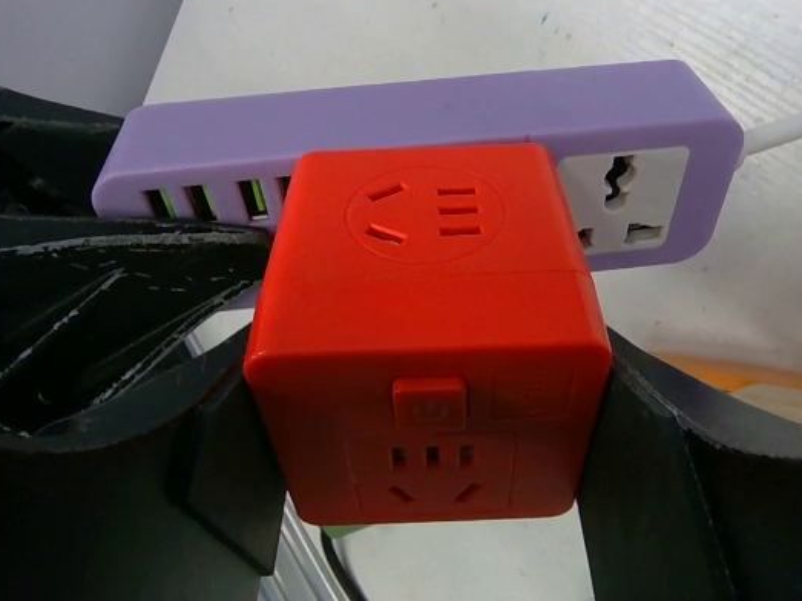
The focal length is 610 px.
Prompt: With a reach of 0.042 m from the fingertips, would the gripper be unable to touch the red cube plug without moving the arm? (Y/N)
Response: Y

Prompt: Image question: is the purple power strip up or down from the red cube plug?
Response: up

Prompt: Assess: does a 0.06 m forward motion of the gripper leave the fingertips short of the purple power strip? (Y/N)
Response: N

